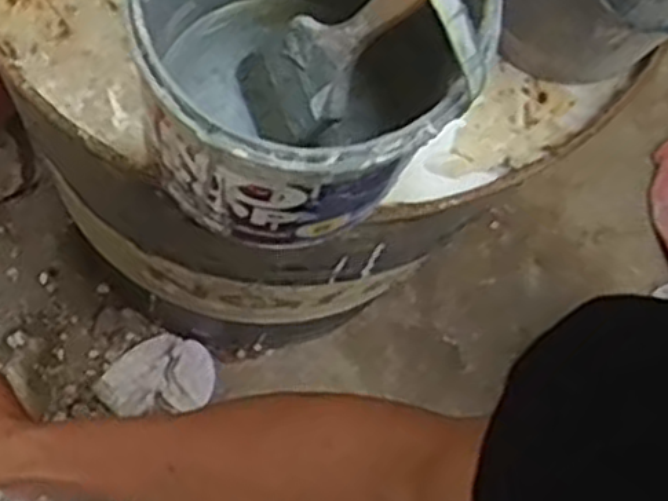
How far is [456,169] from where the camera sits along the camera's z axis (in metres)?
0.666

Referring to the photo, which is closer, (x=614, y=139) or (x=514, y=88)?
(x=514, y=88)

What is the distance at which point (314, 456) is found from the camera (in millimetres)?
463

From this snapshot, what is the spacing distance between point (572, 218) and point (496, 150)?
102.6 centimetres

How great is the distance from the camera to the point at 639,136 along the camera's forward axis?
5.663 feet

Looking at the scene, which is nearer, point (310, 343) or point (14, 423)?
point (14, 423)

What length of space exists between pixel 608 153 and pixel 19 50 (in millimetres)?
1264

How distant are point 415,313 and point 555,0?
100.5 cm

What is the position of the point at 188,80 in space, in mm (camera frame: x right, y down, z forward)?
(-98, -115, 634)

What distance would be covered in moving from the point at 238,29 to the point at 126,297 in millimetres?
949

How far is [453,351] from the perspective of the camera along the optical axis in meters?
1.584

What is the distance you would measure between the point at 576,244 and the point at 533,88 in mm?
1019

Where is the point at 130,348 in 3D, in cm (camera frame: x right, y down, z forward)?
(-32.1, 15.4, 149.6)

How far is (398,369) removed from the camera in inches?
62.10

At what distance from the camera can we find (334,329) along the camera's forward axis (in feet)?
5.086

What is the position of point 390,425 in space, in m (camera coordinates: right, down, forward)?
(0.025, 0.079, 0.449)

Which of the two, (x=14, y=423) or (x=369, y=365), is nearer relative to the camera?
(x=14, y=423)

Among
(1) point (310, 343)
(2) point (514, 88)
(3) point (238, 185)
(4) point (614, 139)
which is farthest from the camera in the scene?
(4) point (614, 139)

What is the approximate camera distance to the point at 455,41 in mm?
406

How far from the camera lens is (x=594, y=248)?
5.473 feet

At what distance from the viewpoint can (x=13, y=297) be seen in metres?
1.486

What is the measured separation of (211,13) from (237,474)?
1.023 ft

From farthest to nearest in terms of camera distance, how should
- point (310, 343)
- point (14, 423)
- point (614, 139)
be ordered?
point (614, 139)
point (310, 343)
point (14, 423)
